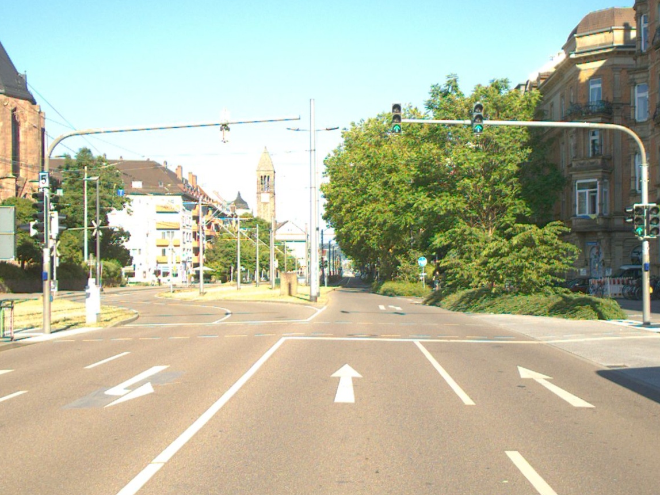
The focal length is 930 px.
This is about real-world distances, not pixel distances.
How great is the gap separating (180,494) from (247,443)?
191 cm

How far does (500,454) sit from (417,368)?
707 cm

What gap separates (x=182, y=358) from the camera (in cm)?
1721

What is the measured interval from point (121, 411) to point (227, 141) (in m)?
16.0

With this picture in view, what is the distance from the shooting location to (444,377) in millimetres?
13839

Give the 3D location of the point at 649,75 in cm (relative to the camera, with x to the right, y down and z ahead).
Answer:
(1702, -871, 4895)

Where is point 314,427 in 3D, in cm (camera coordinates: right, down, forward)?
(-15, 173, 935)

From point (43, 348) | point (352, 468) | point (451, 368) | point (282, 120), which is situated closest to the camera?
point (352, 468)

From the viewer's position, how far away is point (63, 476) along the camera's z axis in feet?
23.7

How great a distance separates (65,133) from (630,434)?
803 inches

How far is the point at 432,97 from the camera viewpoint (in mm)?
73438

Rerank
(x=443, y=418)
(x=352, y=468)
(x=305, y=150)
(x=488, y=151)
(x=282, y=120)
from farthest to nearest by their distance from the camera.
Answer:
1. (x=488, y=151)
2. (x=305, y=150)
3. (x=282, y=120)
4. (x=443, y=418)
5. (x=352, y=468)

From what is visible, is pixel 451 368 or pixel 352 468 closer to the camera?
pixel 352 468

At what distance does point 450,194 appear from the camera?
231 ft

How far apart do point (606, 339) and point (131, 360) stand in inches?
408

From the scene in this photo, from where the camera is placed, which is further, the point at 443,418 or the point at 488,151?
the point at 488,151

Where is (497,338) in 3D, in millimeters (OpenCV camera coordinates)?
(3956, 2039, 21722)

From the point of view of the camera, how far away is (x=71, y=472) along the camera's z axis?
7.34 meters

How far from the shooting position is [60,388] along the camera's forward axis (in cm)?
1325

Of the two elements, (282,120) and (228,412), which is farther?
(282,120)

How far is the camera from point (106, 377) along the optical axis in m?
14.6

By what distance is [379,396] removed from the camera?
11650mm

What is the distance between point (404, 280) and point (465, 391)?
55487mm
